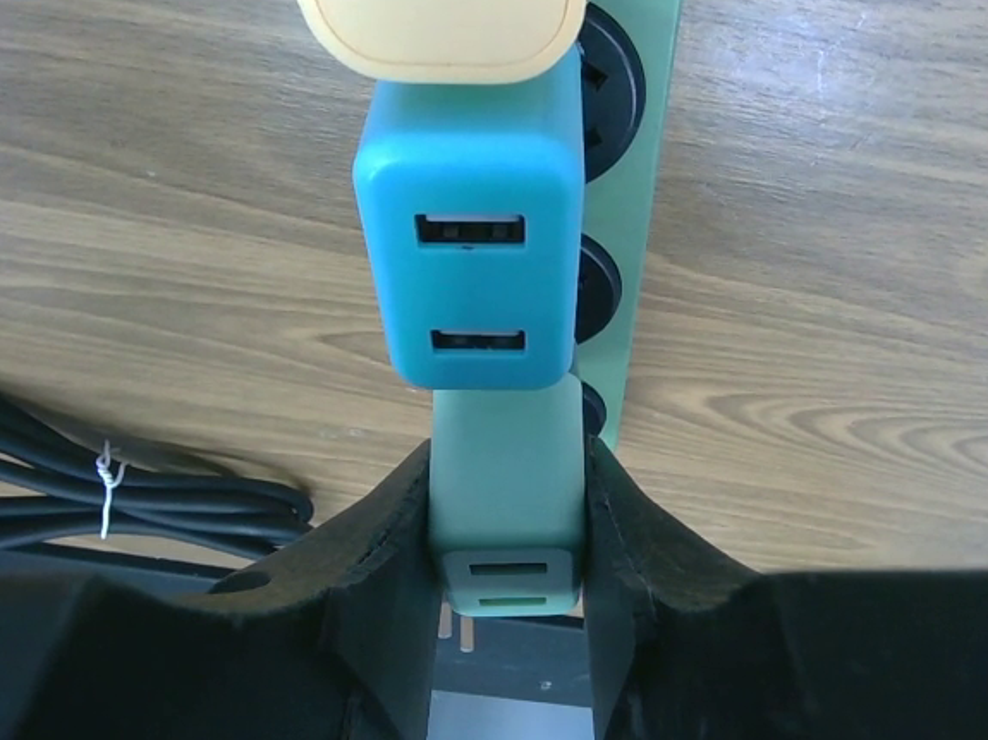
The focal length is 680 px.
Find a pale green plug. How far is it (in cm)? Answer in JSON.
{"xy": [506, 481], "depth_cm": 11.5}
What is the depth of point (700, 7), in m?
0.132
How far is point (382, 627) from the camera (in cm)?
8.0
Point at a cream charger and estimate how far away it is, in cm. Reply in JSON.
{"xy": [442, 6], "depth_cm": 6.1}
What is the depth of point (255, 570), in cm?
8.1
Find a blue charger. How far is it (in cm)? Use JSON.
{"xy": [471, 275], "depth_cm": 8.2}
